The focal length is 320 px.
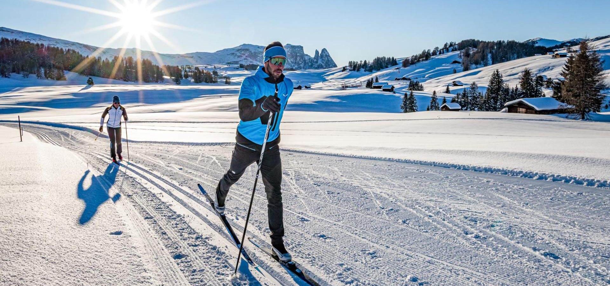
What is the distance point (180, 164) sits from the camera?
27.5 feet

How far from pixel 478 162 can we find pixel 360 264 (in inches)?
210

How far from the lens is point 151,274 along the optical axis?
9.77ft

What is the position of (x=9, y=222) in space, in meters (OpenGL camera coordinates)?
(-3.69, -1.00, -3.97)

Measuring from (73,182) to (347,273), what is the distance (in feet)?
19.3

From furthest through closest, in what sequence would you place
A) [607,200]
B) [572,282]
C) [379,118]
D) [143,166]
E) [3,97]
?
[3,97], [379,118], [143,166], [607,200], [572,282]

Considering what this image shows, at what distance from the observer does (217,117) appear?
117 ft

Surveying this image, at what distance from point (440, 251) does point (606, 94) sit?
9095 centimetres

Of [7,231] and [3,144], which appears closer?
[7,231]

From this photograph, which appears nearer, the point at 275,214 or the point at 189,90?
the point at 275,214

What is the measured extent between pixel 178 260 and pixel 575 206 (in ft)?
17.1

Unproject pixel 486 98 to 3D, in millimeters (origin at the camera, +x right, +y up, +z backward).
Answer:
(32939, 8170, -57688)

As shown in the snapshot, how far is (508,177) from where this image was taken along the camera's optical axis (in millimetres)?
6047

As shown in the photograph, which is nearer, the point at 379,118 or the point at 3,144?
the point at 3,144

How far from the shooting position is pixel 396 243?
357 cm

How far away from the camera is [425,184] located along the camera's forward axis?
5801 mm

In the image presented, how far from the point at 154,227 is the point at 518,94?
7050cm

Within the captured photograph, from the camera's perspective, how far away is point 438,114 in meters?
35.4

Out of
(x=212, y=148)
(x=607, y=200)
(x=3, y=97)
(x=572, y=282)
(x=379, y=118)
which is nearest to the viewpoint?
(x=572, y=282)

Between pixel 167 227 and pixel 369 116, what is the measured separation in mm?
32491

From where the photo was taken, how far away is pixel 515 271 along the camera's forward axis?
9.78 feet

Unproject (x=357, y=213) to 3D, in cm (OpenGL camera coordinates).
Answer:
(75, -101, -454)

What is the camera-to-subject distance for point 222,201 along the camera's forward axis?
420cm
